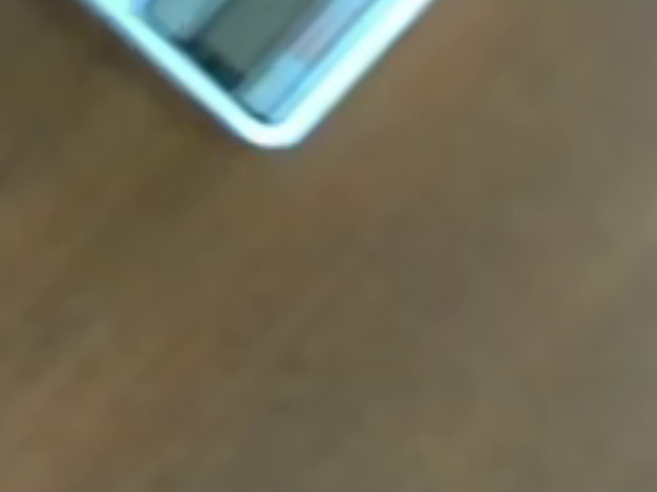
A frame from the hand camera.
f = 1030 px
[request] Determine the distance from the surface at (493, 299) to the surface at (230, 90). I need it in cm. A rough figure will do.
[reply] About 11 cm apart.
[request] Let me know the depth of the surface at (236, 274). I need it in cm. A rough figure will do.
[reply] The camera is 33 cm from the surface at (236, 274).
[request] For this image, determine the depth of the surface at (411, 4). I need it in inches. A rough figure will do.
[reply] The depth is 13 in.
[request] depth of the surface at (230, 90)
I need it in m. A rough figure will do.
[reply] Roughly 0.32 m.
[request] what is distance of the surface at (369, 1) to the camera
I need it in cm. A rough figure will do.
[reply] It's roughly 32 cm from the lens.
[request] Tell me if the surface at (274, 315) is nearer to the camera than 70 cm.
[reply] yes
